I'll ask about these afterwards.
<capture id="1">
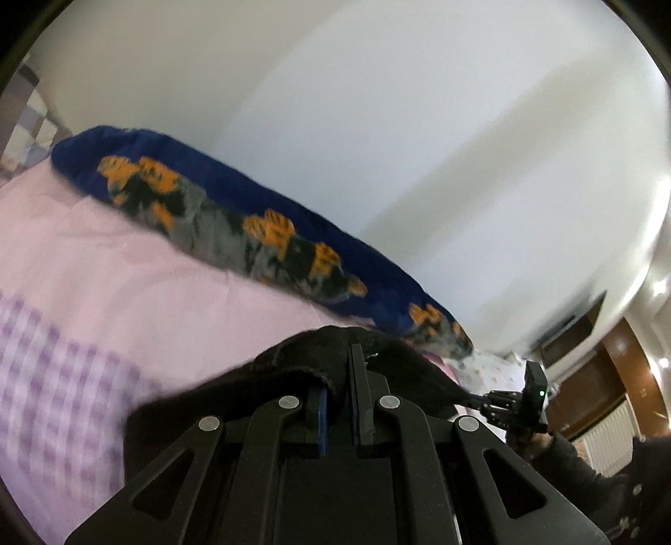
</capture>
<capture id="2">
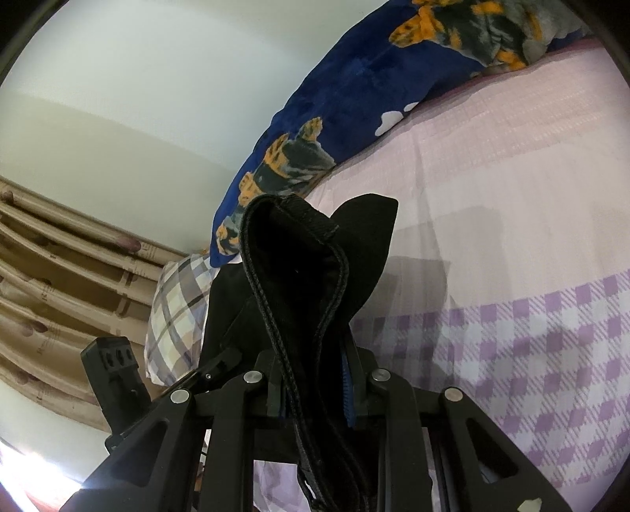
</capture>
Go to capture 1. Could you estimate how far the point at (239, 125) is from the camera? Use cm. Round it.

It's 35 cm away.

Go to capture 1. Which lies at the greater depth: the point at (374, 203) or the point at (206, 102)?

The point at (374, 203) is further away.

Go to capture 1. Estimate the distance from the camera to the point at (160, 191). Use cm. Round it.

Around 25 cm.

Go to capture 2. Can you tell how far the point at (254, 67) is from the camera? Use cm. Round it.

It's 31 cm away.

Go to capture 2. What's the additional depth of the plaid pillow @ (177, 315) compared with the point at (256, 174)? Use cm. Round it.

About 32 cm.

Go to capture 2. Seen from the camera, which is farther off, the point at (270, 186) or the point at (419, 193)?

My answer is the point at (270, 186).

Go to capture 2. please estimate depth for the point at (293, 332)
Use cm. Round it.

Its depth is about 9 cm.

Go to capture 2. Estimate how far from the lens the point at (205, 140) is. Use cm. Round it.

It's roughly 47 cm from the lens.

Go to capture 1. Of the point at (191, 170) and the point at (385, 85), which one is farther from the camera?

The point at (385, 85) lies farther out.

